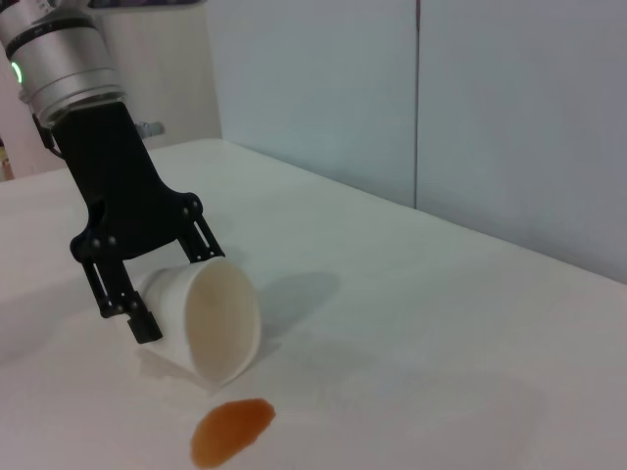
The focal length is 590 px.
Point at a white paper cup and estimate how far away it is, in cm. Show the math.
Pixel: (202, 317)
Opposite edges: (190, 265), (209, 388)
Size in the image = √((209 - 190)² + (388 - 265)²) = 124 px
Physical size ≈ 8.2 cm
Depth = focal length · physical size / size in the image = 590 · 8.2 / 124 = 39.0 cm
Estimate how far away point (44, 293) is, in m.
0.510
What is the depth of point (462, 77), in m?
0.532
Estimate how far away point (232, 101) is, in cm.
85.1
